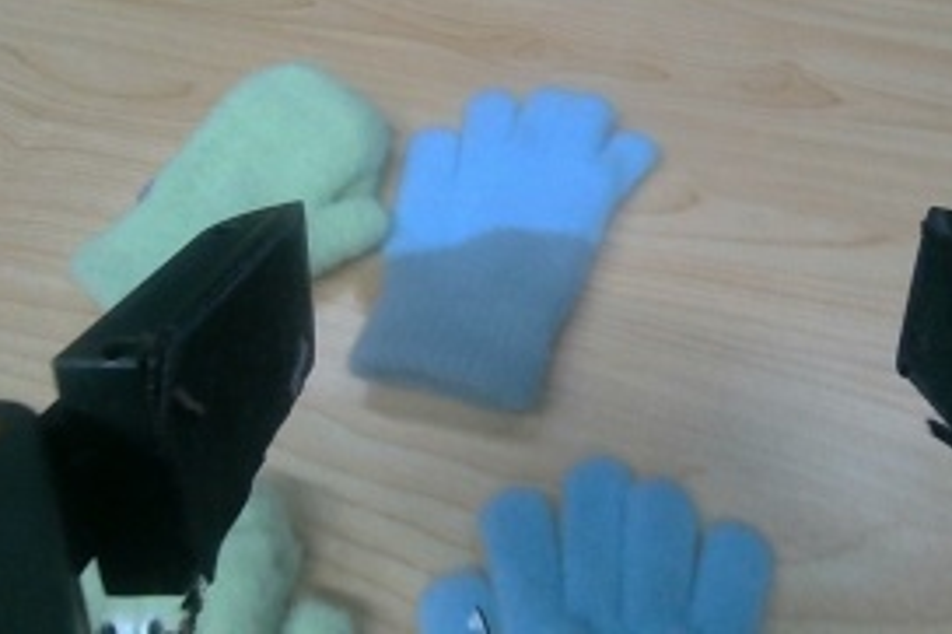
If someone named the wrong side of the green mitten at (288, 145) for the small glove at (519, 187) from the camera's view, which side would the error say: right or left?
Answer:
left
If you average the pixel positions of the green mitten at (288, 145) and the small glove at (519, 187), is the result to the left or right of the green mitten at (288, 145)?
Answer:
right
